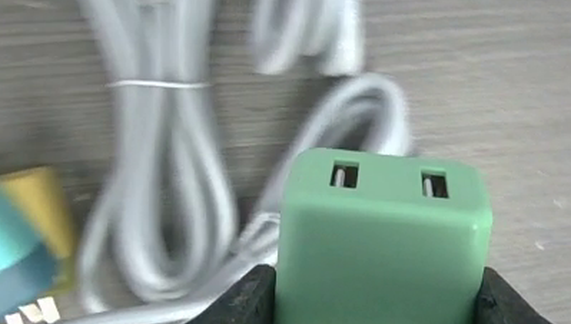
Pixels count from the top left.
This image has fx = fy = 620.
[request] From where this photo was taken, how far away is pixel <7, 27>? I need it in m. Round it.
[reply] 0.24
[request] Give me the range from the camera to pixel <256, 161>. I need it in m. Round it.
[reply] 0.26
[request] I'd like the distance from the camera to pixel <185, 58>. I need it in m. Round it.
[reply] 0.23
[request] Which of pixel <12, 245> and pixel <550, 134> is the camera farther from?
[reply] pixel <550, 134>
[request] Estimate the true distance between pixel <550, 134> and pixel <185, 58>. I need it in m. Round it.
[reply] 0.17
